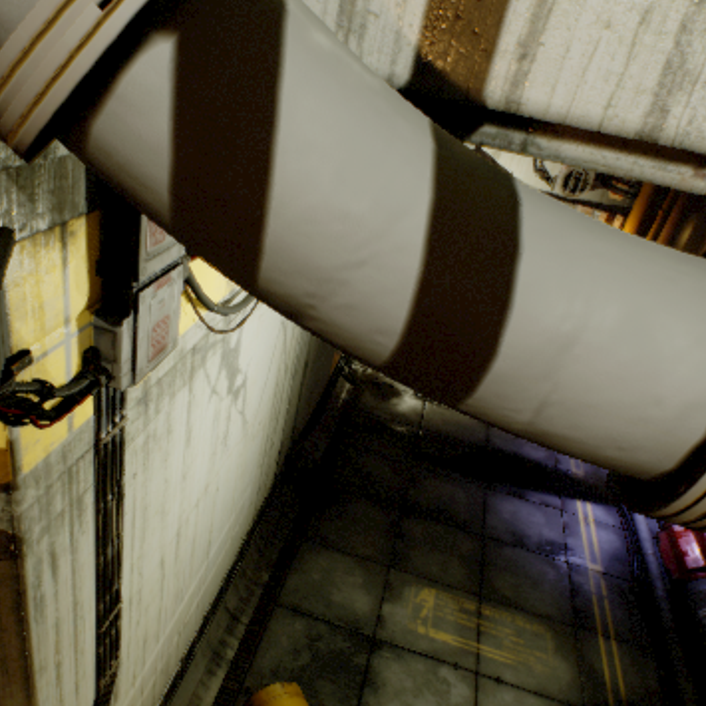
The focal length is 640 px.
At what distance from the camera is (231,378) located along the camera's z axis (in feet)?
19.3

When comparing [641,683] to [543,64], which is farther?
[641,683]

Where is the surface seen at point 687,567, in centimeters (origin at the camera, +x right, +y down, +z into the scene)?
(550, 362, 1086)

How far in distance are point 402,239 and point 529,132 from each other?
0.79 metres

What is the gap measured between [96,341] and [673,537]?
38.0 feet

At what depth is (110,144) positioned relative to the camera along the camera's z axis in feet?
3.63

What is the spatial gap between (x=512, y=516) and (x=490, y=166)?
11690mm

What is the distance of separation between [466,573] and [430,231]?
1021 cm

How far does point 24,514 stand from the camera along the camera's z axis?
2.85 metres

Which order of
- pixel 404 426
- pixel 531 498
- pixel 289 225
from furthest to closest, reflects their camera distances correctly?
pixel 404 426 → pixel 531 498 → pixel 289 225

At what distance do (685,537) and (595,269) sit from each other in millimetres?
11989

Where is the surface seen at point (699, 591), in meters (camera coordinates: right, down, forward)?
(5.48, 3.86, 10.41)

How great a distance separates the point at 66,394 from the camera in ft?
9.37

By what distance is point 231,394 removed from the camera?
6.04m

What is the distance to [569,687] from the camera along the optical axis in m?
8.91

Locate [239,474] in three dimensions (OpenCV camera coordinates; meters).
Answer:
(-1.36, 1.46, 7.34)

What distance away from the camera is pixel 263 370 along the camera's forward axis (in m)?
7.14

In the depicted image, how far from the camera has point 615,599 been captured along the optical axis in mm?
10740

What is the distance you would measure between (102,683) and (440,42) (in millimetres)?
4695

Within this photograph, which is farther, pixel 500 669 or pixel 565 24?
pixel 500 669

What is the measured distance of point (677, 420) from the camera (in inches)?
50.7

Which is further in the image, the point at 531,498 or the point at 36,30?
the point at 531,498

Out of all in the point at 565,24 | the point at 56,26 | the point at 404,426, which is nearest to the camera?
the point at 56,26
